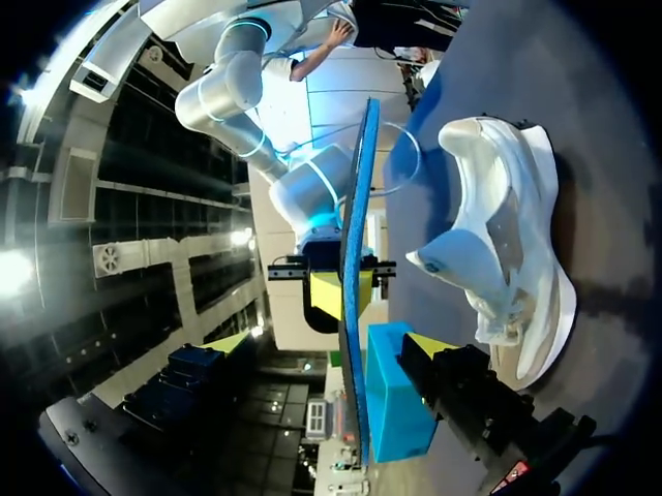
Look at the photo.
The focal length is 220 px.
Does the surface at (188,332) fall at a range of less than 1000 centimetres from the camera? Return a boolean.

True

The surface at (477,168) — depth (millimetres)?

184

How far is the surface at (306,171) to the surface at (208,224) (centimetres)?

587.2

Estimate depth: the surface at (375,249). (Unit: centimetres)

175.6

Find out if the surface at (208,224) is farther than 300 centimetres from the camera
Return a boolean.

True

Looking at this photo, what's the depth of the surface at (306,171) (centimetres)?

36.2

